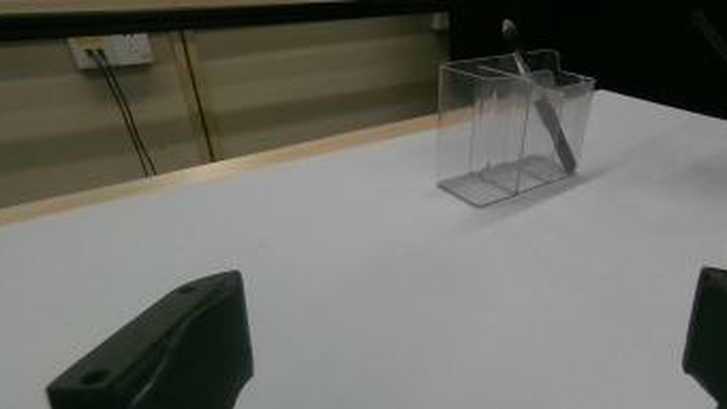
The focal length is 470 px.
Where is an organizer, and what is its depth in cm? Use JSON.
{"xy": [514, 114], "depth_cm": 34.6}
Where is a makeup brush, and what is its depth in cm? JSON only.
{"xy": [509, 33], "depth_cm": 38.4}
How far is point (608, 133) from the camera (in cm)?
53.0
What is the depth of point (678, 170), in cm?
44.2
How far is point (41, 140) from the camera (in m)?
1.154
